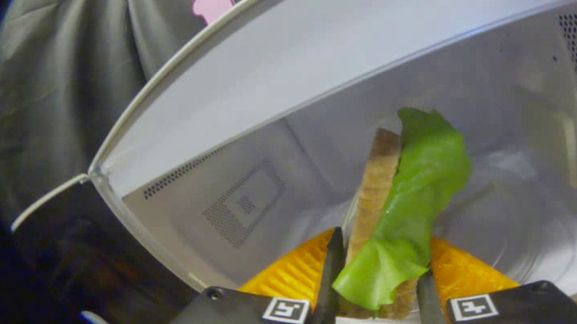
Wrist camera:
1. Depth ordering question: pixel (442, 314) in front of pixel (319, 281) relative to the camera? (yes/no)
yes
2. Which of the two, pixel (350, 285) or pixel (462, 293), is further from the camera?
Looking at pixel (350, 285) and pixel (462, 293), the one further back is pixel (350, 285).
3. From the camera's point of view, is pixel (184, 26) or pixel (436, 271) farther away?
Of pixel (436, 271) and pixel (184, 26), the more remote from the camera is pixel (184, 26).
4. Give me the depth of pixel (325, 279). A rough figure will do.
Measured from the camera, pixel (325, 279) is 0.09 m away.
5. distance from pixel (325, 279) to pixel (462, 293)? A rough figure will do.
The distance separating pixel (325, 279) and pixel (462, 293) is roughly 0.05 m.
